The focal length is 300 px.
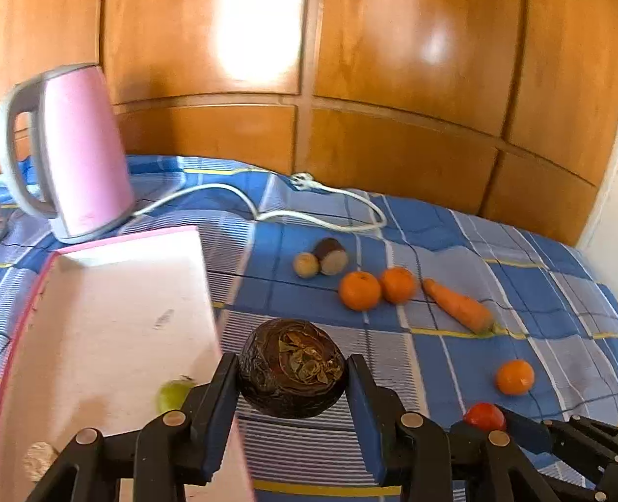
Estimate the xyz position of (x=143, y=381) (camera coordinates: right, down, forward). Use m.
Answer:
(-0.124, 0.095, 0.186)

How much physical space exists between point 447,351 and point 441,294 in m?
0.073

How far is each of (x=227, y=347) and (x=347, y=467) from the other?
0.133 m

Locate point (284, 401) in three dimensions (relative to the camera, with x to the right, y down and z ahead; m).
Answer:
(-0.008, 0.053, 0.096)

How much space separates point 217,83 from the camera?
43.5 cm

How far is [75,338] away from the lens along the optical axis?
0.202 meters

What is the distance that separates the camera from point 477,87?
422mm

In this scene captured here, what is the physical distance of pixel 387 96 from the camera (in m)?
0.448

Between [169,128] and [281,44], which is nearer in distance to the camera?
[281,44]

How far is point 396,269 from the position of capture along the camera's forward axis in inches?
12.11

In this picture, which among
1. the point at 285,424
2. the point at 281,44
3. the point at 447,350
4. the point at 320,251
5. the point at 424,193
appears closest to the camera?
the point at 285,424

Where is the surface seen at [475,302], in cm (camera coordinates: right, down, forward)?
(17.9, 5.0, 28.6)

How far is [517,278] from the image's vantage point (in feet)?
1.247

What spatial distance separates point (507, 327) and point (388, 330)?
0.522 ft

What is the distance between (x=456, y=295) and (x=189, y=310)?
0.272 meters

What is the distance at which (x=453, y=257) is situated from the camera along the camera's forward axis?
1.252 feet

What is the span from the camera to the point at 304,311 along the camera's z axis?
0.280 metres

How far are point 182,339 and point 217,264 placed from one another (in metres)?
0.110

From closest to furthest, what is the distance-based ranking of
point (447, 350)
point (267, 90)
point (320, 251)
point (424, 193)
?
point (447, 350)
point (320, 251)
point (267, 90)
point (424, 193)

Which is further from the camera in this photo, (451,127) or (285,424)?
(451,127)

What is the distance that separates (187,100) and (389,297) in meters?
0.453

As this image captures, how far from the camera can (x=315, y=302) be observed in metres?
0.293
